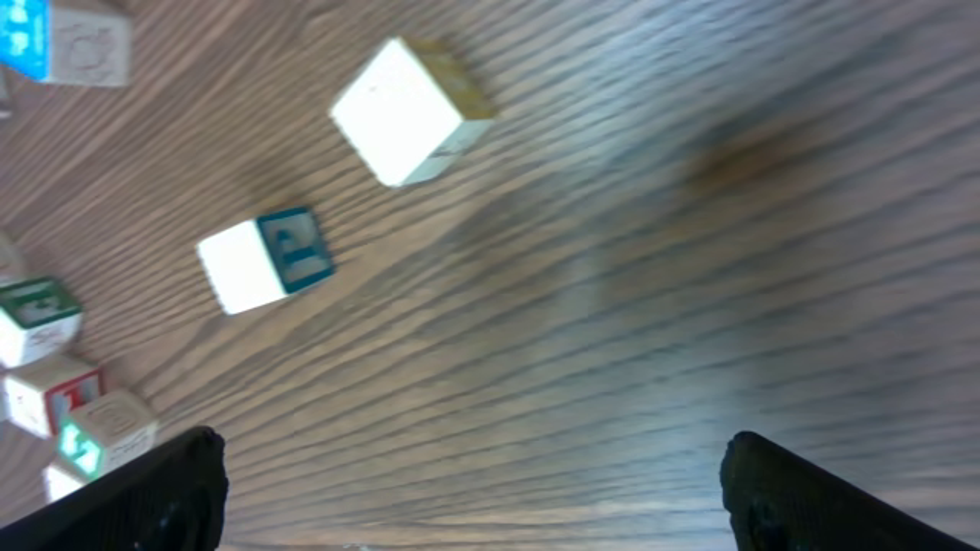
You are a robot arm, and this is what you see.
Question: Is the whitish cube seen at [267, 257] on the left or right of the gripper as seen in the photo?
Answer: left

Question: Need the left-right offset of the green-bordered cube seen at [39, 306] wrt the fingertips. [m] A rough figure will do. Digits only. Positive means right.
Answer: -0.23

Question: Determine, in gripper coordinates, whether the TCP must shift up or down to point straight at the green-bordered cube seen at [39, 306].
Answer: down

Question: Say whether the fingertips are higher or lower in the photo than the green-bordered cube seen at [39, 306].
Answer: lower

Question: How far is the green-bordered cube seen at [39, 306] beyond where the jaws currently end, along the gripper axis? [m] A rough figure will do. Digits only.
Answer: 0.15

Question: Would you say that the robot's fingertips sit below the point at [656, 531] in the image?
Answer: no

